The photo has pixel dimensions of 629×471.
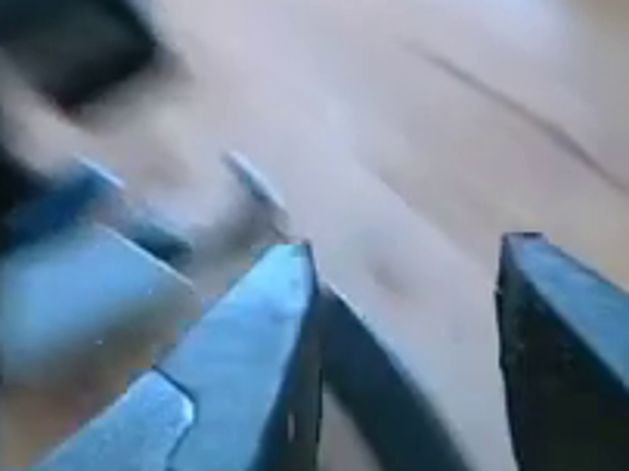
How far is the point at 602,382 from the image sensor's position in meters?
0.075

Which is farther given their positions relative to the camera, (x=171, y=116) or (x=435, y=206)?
(x=171, y=116)

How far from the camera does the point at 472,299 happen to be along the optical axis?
0.264m

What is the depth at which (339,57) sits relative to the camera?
36.1 centimetres

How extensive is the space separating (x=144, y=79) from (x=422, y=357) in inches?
3.86

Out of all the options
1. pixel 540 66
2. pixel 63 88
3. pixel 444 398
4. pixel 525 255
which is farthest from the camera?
pixel 540 66

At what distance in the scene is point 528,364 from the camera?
92mm

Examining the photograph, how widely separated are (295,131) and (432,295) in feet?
0.309

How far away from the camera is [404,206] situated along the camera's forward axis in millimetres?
297

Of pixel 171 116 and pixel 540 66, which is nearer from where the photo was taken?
pixel 540 66

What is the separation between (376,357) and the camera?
25.3 cm

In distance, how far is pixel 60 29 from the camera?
20.7 centimetres

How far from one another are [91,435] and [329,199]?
245mm

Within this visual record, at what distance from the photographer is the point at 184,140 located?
35.9 centimetres

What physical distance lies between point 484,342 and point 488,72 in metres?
0.106

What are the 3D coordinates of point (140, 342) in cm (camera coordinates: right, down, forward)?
(-5.0, 3.0, 29.8)

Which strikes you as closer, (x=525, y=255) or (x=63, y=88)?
(x=525, y=255)

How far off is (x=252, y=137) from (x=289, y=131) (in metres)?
0.014

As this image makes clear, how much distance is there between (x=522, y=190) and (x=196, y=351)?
8.55 inches

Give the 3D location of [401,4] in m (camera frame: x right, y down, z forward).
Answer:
(0.033, -0.086, 0.369)

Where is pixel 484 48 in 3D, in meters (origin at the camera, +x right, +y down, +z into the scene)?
(0.057, -0.063, 0.333)

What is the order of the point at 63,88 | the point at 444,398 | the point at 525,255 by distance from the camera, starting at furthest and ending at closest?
the point at 444,398, the point at 63,88, the point at 525,255

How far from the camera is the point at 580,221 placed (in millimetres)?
268
